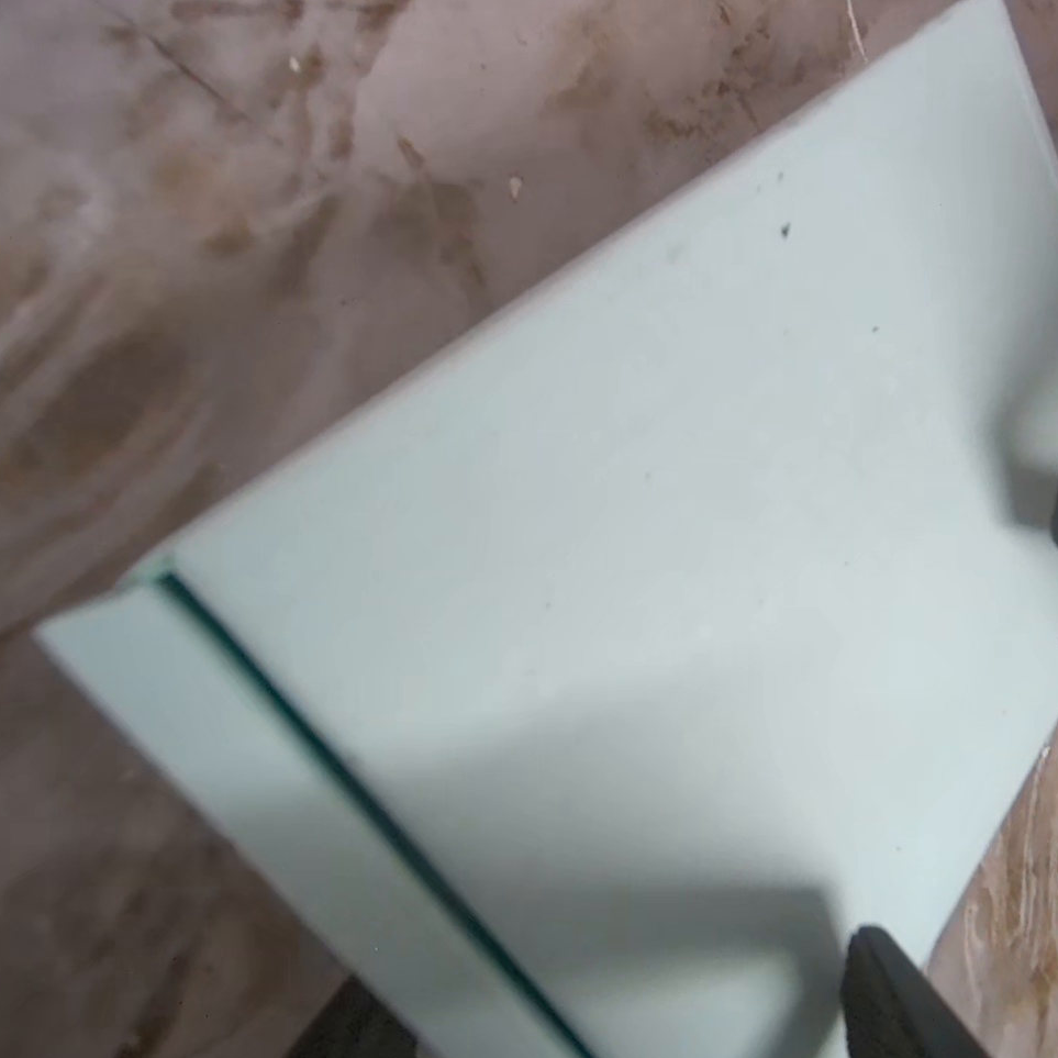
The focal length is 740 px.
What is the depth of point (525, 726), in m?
0.074
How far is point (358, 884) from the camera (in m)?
0.067
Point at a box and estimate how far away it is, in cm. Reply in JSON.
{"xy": [672, 552], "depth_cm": 8.4}
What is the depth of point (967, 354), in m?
0.114
